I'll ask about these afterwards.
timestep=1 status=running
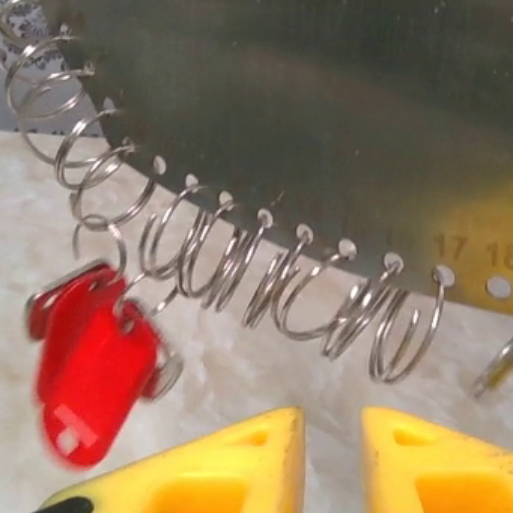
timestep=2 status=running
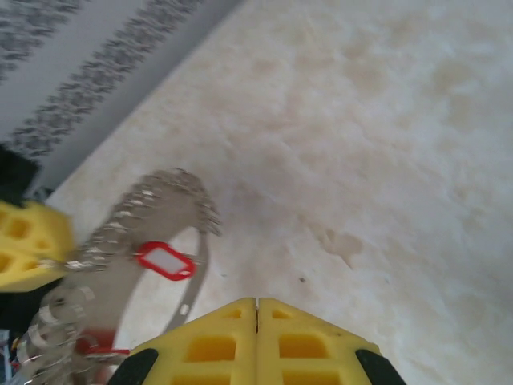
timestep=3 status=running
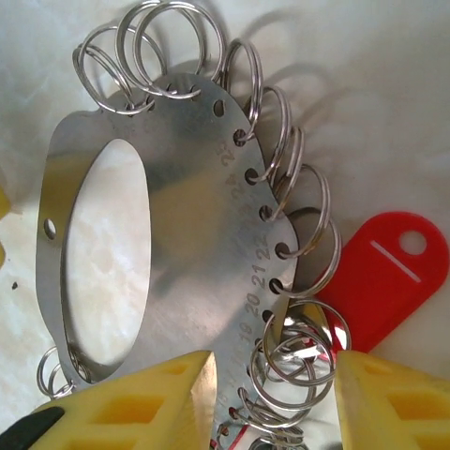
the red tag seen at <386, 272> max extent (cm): 3
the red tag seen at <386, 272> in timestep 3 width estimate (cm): 2
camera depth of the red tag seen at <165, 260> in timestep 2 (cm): 22
